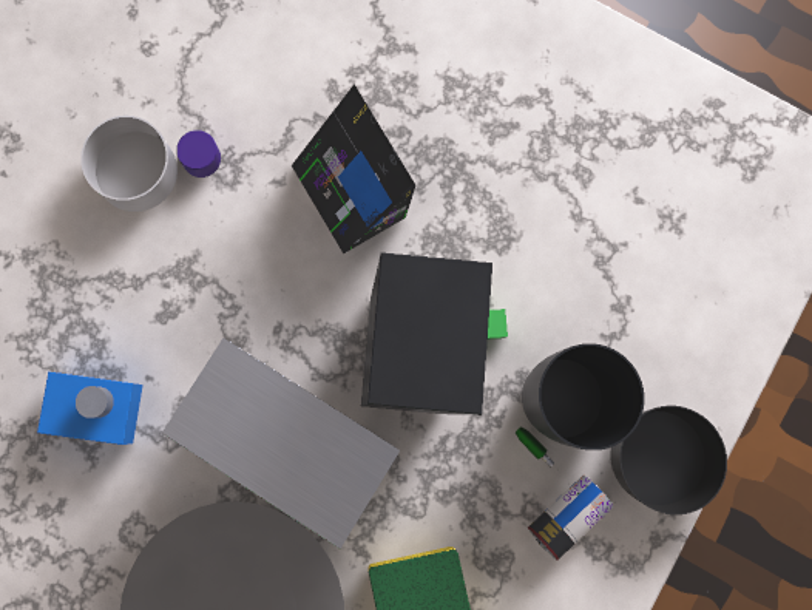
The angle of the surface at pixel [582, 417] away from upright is 89 deg.
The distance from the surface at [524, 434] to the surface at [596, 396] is 6.8 cm.
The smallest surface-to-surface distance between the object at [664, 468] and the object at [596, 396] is 1.1 cm.
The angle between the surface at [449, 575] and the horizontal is 0 deg.
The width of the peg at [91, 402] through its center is 2.4 cm.
